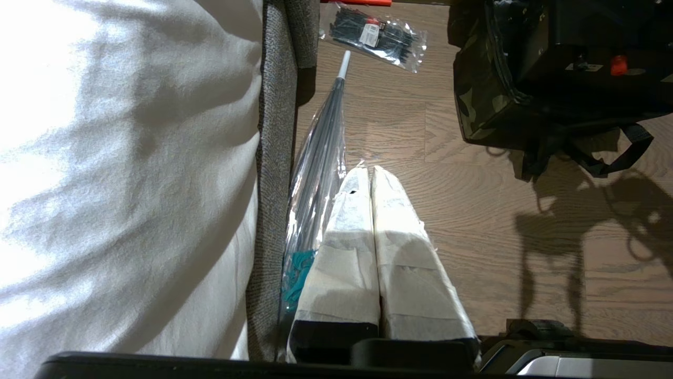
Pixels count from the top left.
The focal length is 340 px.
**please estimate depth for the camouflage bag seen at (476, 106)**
0.650 m.

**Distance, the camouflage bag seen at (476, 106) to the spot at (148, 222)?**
0.630 m.

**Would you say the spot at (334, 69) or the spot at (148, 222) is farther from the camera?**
The spot at (334, 69).

